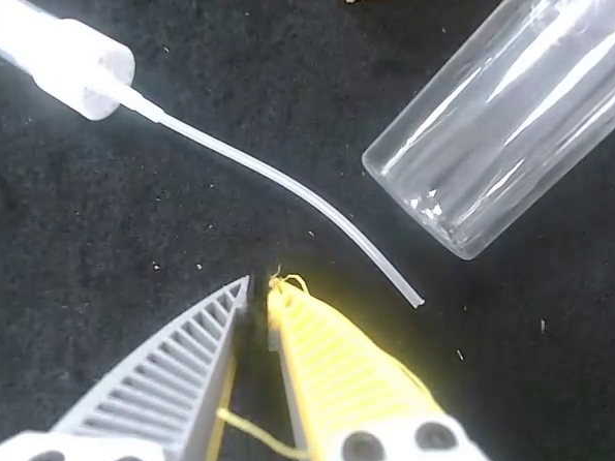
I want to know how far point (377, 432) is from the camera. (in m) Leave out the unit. 0.076
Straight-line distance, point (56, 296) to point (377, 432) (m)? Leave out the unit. 0.119
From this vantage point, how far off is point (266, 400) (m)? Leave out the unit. 0.148
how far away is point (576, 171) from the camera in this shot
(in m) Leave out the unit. 0.163
